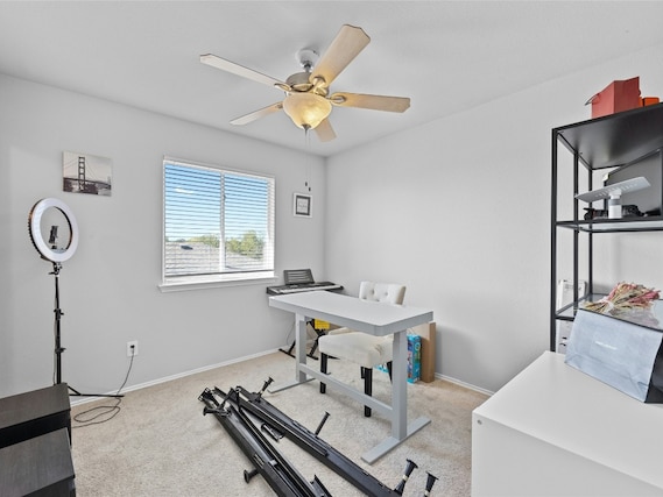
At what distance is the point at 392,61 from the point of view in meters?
2.12

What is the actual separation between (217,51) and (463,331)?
9.57 feet

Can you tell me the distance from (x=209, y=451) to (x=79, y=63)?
106 inches

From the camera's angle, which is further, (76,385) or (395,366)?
(76,385)

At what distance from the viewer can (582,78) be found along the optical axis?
2275 millimetres

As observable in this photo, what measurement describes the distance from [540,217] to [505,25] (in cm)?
136

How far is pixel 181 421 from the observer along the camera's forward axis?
228 cm

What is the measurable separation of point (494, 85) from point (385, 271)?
2.00 metres

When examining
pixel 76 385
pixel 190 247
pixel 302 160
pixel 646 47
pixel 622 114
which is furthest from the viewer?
pixel 302 160

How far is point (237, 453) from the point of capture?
1.95 m

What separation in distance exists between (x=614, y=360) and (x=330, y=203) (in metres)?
3.51

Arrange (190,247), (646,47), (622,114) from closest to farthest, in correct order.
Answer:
(622,114) → (646,47) → (190,247)

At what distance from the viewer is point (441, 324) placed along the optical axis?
3.09m

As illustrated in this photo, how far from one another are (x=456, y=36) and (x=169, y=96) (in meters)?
2.18

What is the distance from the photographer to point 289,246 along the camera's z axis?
13.2 feet

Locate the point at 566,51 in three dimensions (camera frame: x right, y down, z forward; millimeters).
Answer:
(1479, -1241, 2056)

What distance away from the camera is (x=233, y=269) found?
3.55 m

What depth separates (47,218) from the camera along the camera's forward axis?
2.40m

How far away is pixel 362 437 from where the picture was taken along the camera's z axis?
2.14m

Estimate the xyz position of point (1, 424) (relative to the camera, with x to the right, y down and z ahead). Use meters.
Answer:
(-1.44, 0.77, 1.34)

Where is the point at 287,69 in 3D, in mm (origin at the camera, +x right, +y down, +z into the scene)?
(-309, -1236, 2185)

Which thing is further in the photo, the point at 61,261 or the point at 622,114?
the point at 61,261

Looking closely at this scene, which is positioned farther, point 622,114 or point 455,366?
point 455,366
